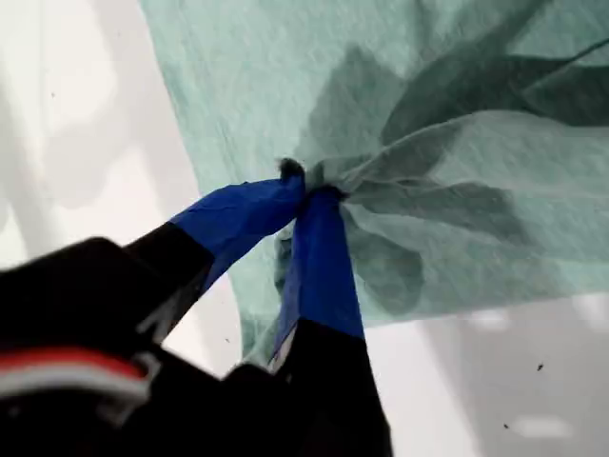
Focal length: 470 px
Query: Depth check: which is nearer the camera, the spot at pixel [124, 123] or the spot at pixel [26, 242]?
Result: spot at pixel [124, 123]
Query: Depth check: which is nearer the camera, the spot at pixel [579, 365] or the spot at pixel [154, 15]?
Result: spot at pixel [579, 365]
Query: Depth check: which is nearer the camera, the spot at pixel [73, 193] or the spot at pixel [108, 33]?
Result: spot at pixel [108, 33]
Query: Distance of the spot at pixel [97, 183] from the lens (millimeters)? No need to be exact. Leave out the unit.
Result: 310
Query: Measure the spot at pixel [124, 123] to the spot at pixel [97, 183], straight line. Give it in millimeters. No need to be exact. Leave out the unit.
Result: 58
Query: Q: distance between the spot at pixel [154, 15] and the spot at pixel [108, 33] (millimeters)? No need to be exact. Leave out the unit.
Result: 40
